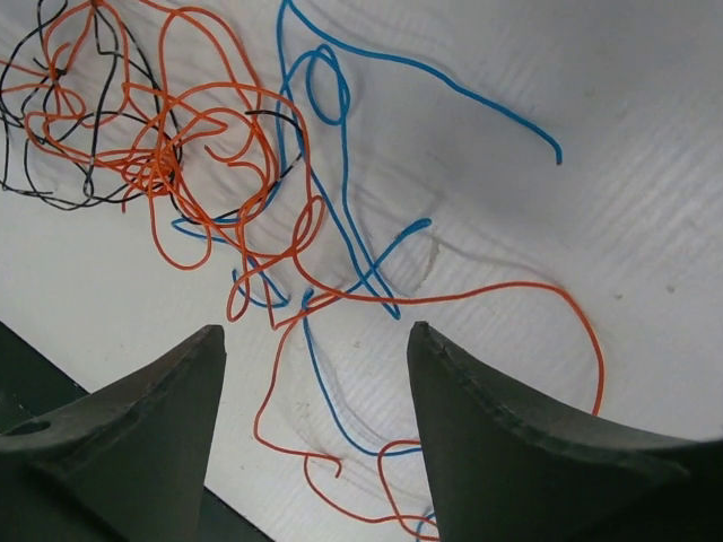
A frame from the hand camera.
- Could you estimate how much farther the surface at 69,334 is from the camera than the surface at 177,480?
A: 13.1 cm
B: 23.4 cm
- B
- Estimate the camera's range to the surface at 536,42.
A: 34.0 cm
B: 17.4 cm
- B
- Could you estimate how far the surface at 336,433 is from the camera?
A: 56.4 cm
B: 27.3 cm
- B
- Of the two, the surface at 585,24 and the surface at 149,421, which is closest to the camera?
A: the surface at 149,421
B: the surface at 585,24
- A
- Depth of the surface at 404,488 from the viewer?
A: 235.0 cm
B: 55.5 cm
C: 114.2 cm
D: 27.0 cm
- D
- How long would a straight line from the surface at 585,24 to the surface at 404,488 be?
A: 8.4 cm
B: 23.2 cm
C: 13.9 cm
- B
